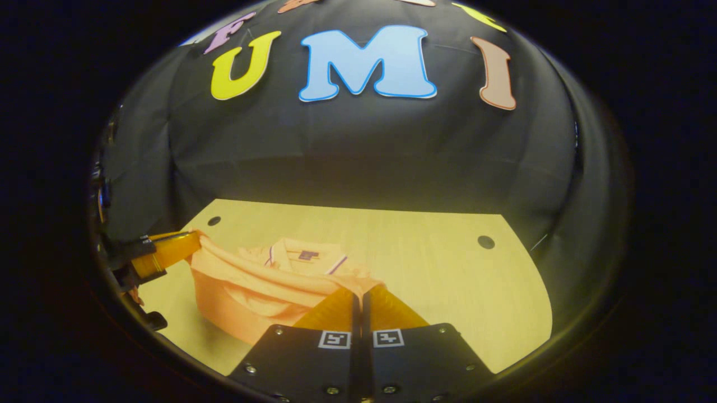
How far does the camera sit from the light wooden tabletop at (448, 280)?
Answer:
Looks like 30.0 centimetres.
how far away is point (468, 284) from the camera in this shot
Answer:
It's 28.3 centimetres away.
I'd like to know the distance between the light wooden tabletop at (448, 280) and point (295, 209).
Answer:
It comes to 46.3 centimetres.
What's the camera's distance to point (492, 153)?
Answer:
I'd say 38.3 centimetres.
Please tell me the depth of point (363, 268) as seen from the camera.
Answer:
Looks like 33.6 centimetres.
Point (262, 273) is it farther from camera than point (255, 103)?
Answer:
No
